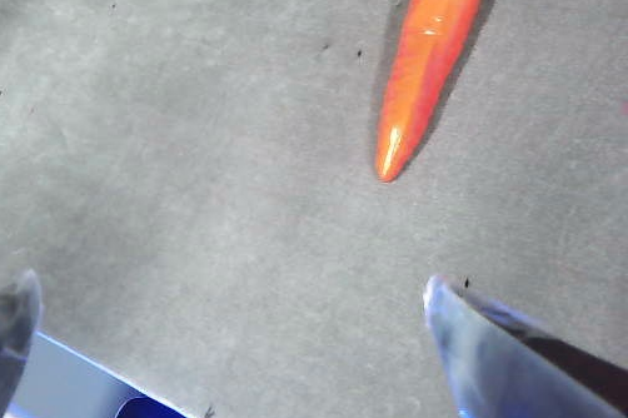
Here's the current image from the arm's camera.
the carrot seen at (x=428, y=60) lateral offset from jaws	Right by 4.4 inches.
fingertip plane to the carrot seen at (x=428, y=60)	8.6 inches.
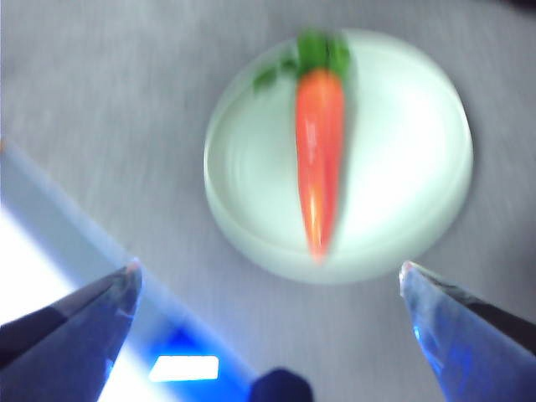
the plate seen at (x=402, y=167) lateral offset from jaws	Right by 3.9 inches.
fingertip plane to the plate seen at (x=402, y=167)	6.4 inches.
